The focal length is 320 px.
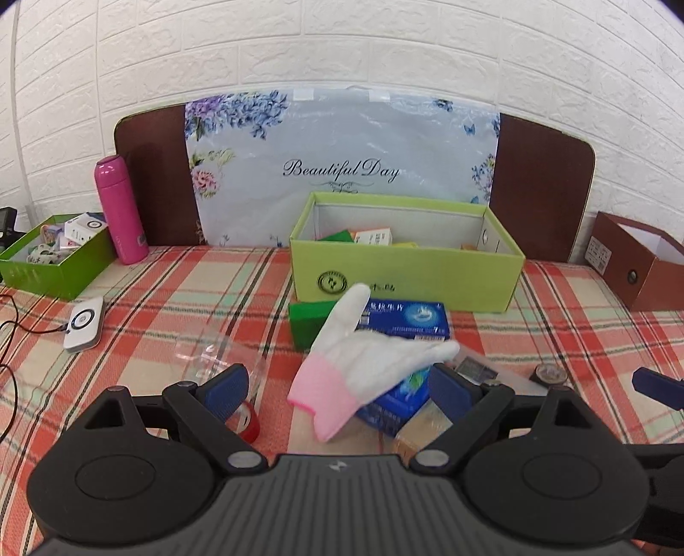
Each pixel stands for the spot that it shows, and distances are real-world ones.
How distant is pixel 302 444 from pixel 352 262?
199mm

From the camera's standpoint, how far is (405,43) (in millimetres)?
350

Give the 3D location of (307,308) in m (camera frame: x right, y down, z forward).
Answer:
(-0.029, 0.018, 0.301)

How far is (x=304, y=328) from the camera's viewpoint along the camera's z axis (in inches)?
11.98

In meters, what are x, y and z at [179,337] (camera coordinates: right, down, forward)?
(-0.188, 0.057, 0.343)

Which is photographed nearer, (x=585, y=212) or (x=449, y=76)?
(x=449, y=76)

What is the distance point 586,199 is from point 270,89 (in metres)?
0.571

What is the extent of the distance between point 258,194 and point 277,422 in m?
0.349

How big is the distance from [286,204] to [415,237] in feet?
0.690

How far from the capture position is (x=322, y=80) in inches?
15.39

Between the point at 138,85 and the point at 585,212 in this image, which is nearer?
the point at 138,85

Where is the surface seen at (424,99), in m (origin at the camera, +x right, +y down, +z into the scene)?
(0.124, -0.272, 0.385)

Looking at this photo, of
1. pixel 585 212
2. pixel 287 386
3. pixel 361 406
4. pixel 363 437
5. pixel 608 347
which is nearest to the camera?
pixel 361 406

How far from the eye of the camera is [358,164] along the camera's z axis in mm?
441

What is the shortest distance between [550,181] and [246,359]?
0.531m

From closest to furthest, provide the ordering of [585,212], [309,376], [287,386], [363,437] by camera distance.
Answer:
1. [363,437]
2. [309,376]
3. [287,386]
4. [585,212]

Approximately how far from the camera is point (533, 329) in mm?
362

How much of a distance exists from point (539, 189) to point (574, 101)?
0.185 m

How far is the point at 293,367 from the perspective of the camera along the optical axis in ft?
1.044

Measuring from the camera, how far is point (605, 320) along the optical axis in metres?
0.363

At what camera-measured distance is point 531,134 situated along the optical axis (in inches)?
15.27

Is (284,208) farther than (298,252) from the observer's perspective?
Yes

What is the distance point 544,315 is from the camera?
0.378 meters
